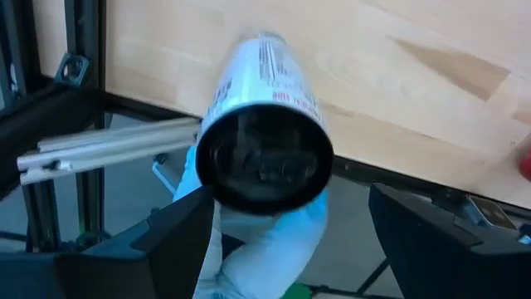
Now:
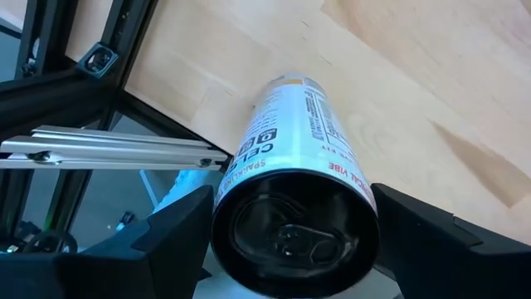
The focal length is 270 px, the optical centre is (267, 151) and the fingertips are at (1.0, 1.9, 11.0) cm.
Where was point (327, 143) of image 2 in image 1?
[272, 79]
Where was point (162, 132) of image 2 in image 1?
[152, 119]
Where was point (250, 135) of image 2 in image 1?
[216, 93]
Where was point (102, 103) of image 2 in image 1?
[90, 108]
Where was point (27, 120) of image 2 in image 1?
[30, 137]
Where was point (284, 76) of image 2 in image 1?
[242, 36]
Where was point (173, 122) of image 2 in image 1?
[160, 109]
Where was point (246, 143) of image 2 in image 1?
[212, 100]
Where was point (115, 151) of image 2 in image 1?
[115, 145]
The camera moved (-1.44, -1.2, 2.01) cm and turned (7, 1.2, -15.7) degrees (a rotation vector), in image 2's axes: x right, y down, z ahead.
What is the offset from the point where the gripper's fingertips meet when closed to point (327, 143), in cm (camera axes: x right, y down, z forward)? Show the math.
Match in image 1: (272, 79)
Lens distortion: small
Without the rotation = (272, 79) rotated by (-7, -1.2, 15.7) degrees = (281, 116)
Parallax in x = 281 - 327 = -46 px
Pixels from centre = 281 - 267 = 14 px
Depth = (focal length * move right - pixels from centre * move ahead) / parallax = (270 * (-1.44) - 14 * 2.01) / (-46) = (-388.8 - 28.14) / (-46) = -416.94 / (-46) = 9.1 cm
Right of the camera = (x - centre x) * depth / focal length = (327 - 267) * 9.1 / 270 = 2.0 cm
Down from the camera = (y - centre y) * depth / focal length = (143 - 151) * 9.1 / 270 = -0.3 cm
Offset = (right, down, depth) - fingertips = (2.0, -0.3, 9.1) - (1.0, 1.9, 11.0) = (1.0, -2.2, -1.9) cm
Would the fingertips close on that exact spot? no
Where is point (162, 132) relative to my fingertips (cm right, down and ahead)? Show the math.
Match in image 1: (152, 119)
Lens distortion: small
Without the rotation = (152, 119) rotated by (-7, -1.2, 15.7) degrees = (155, 121)
Parallax in y = 121 - 132 = -11 px
Pixels from centre = 121 - 151 = -30 px
Depth = (focal length * move down - pixels from centre * move ahead) / parallax = (270 * (-1.2) - (-30) * 2.01) / (-11) = (-324 - (-60.3)) / (-11) = -263.7 / (-11) = 24.0 cm
Right of the camera = (x - centre x) * depth / focal length = (162 - 267) * 24.0 / 270 = -9.3 cm
Down from the camera = (y - centre y) * depth / focal length = (132 - 151) * 24.0 / 270 = -1.7 cm
Offset = (right, down, depth) - fingertips = (-9.3, -1.7, 24.0) - (1.0, 1.9, 11.0) = (-10.3, -3.6, 13.0) cm
Would the fingertips close on that exact spot? no
